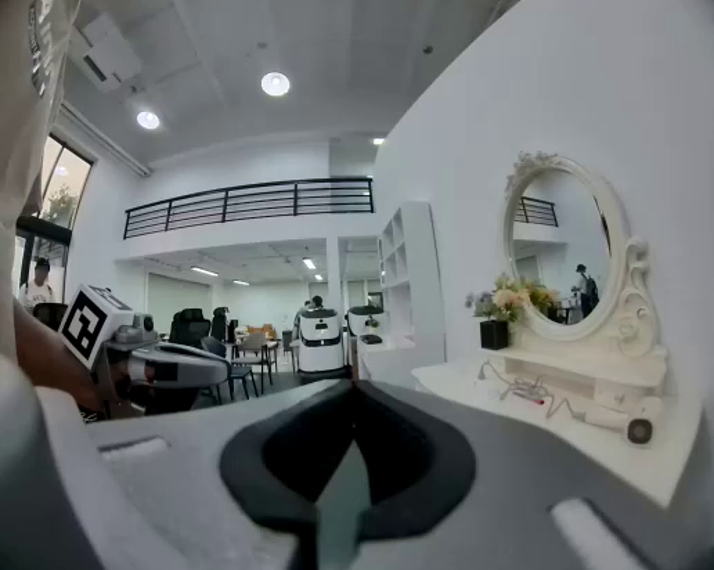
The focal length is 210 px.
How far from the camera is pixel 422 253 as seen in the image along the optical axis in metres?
1.656

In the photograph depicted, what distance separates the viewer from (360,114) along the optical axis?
3797 mm

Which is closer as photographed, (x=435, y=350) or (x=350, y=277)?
(x=435, y=350)

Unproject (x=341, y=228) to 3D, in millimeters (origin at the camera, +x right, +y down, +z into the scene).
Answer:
(-318, -1120, 4064)

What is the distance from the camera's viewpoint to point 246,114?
3542 mm

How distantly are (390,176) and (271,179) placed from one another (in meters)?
2.823

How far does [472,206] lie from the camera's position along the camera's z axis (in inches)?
43.61

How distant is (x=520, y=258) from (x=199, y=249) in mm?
5241

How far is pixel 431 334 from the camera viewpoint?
159.6 cm

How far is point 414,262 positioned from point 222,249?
423.5cm

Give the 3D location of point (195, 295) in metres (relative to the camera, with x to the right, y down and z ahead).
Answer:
(-4.819, 0.347, 5.337)

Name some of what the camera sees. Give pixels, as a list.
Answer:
- table (642,461)
- white dryer (610,418)

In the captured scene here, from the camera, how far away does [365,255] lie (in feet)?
16.209

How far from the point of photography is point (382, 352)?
155.1 centimetres

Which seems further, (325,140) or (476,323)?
(325,140)

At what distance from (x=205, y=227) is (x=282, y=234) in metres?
1.853

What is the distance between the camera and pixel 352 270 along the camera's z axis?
4904mm

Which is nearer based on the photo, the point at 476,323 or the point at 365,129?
the point at 476,323
